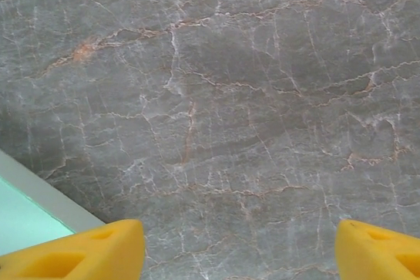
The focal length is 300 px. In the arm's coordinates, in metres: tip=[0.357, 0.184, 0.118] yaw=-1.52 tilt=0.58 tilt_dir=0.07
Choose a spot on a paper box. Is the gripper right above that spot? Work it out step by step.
Paper box: pixel (16, 207)
Where the gripper would land: (242, 194)
Offset right in the picture ≈ -0.146 m
Offset up in the picture ≈ -0.009 m
Picture right, in the arm's axes = (cos(yaw), sin(yaw)) = (cos(-1.52), sin(-1.52)) = (0.051, -0.999)
Picture up, in the arm's axes = (-sin(yaw), cos(yaw)) = (0.999, 0.051)
Move = offset right × picture right + offset up × picture up = -0.146 × (0.051, -0.999) + (-0.009) × (0.999, 0.051) = (-0.016, 0.145) m
New position = tip + move = (0.357, 0.184) + (-0.016, 0.145) = (0.341, 0.329) m
Length of the move = √((-0.016)² + 0.145²) = 0.146 m
Lined up (within 0.02 m)? 0.146 ≥ 0.02, so no
